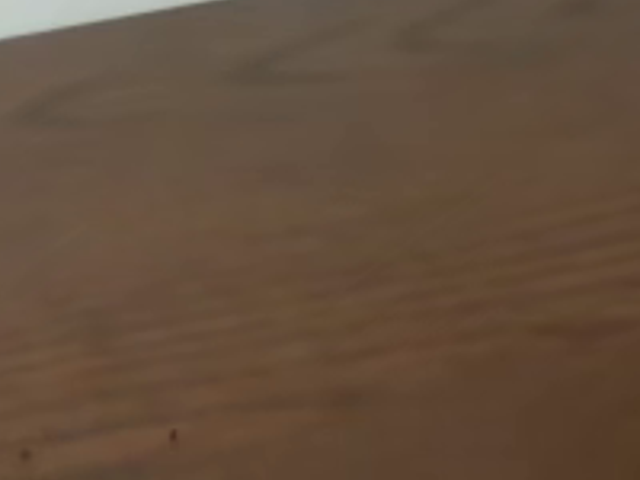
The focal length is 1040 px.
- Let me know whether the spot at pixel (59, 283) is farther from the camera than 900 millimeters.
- no
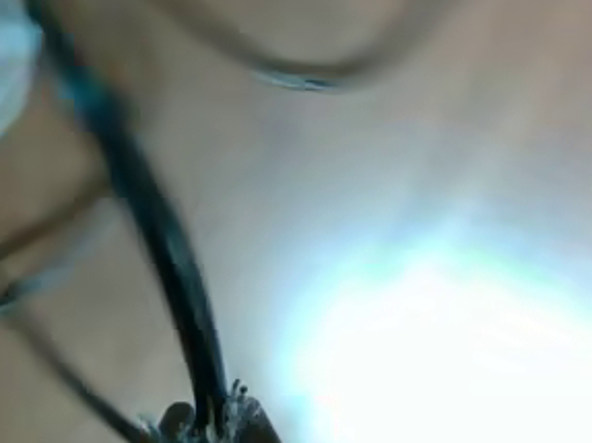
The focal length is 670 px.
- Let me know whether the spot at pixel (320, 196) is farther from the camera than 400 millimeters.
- no
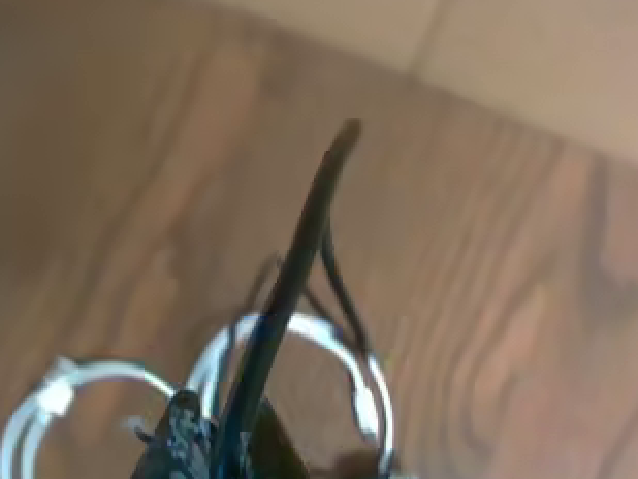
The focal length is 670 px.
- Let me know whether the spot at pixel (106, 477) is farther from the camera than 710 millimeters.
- no
